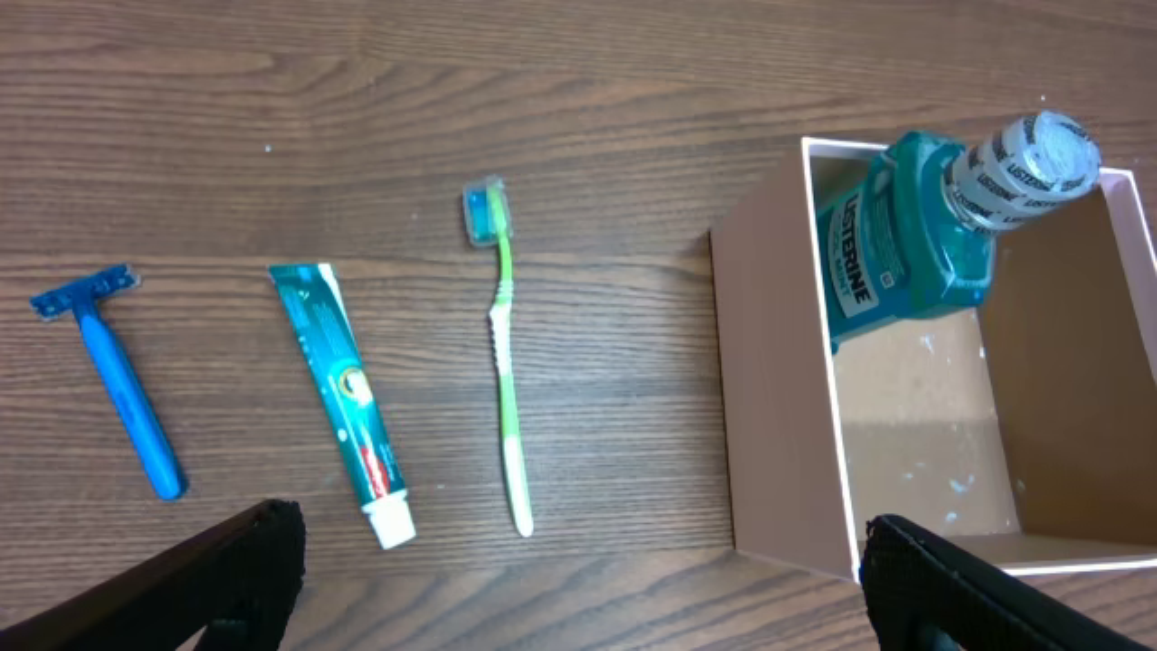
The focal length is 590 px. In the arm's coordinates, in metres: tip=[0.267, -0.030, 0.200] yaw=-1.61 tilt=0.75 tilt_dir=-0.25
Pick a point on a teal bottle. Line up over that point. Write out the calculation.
Teal bottle: pixel (946, 196)
Spot straight below the gripper: (494, 504)
Gap right in the image ≈ 0.154 m
Gap up in the image ≈ 0.114 m
Image right, in the arm's axes = (cos(yaw), sin(yaw)) = (cos(-1.61), sin(-1.61)) = (-0.039, -0.999)
Image up, in the arm's axes = (-sin(yaw), cos(yaw)) = (0.999, -0.039)
Move = gap right × image right + gap up × image up = 0.154 × (-0.039, -0.999) + 0.114 × (0.999, -0.039) = (0.108, -0.158) m
Goal = tip + move = (0.267, -0.030) + (0.108, -0.158) = (0.375, -0.188) m
Length of the move = √(0.108² + (-0.158)²) = 0.191 m
Already lined up (within 0.02 m)? 0.191 ≥ 0.02, so no
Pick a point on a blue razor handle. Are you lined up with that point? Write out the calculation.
Blue razor handle: pixel (111, 360)
Spot straight below the gripper: (494, 504)
Gap right in the image ≈ -0.173 m
Gap up in the image ≈ 0.059 m
Image right, in the arm's axes = (cos(yaw), sin(yaw)) = (cos(-1.61), sin(-1.61)) = (-0.039, -0.999)
Image up, in the arm's axes = (-sin(yaw), cos(yaw)) = (0.999, -0.039)
Move = gap right × image right + gap up × image up = -0.173 × (-0.039, -0.999) + 0.059 × (0.999, -0.039) = (0.066, 0.171) m
Goal = tip + move = (0.267, -0.030) + (0.066, 0.171) = (0.333, 0.141) m
Length of the move = √(0.066² + 0.171²) = 0.183 m
Lined up (within 0.02 m)? 0.183 ≥ 0.02, so no
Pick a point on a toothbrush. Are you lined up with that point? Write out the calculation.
Toothbrush: pixel (483, 196)
Spot straight below the gripper: (494, 504)
Gap right in the image ≈ -0.014 m
Gap up in the image ≈ 0.159 m
Image right, in the arm's axes = (cos(yaw), sin(yaw)) = (cos(-1.61), sin(-1.61)) = (-0.039, -0.999)
Image up, in the arm's axes = (-sin(yaw), cos(yaw)) = (0.999, -0.039)
Move = gap right × image right + gap up × image up = -0.014 × (-0.039, -0.999) + 0.159 × (0.999, -0.039) = (0.159, 0.008) m
Goal = tip + move = (0.267, -0.030) + (0.159, 0.008) = (0.426, -0.022) m
Length of the move = √(0.159² + 0.008²) = 0.159 m
Lined up (within 0.02 m)? 0.159 ≥ 0.02, so no
